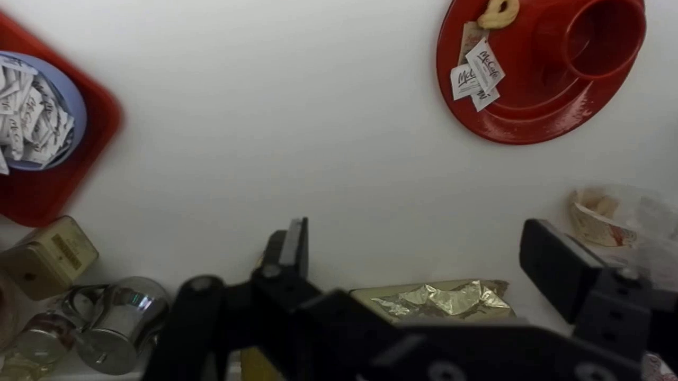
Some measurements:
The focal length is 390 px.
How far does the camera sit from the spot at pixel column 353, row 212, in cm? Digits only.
62.0
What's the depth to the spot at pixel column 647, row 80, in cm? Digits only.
53.9
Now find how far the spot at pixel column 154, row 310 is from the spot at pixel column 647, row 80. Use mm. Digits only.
820
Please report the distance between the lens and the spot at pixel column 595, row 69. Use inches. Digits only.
19.8
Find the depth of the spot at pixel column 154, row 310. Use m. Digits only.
0.645
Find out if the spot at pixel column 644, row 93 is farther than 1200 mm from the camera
no
